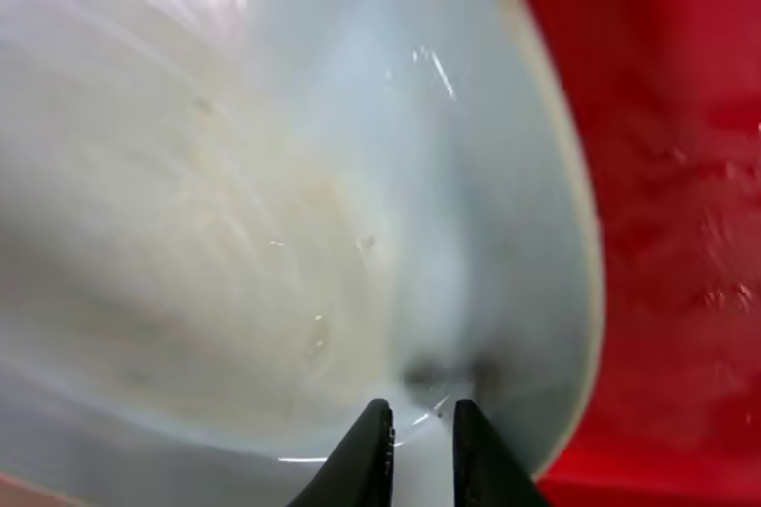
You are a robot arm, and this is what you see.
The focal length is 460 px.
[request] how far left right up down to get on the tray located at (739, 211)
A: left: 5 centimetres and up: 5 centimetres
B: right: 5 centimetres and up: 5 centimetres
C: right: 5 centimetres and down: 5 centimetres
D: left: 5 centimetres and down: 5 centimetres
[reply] B
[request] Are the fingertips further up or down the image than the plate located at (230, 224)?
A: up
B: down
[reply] B
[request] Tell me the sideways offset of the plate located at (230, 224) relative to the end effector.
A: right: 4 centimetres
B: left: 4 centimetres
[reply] B
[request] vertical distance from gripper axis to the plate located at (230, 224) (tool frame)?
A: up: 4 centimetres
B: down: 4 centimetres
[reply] A
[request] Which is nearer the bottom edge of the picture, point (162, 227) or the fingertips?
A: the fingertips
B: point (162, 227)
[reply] A
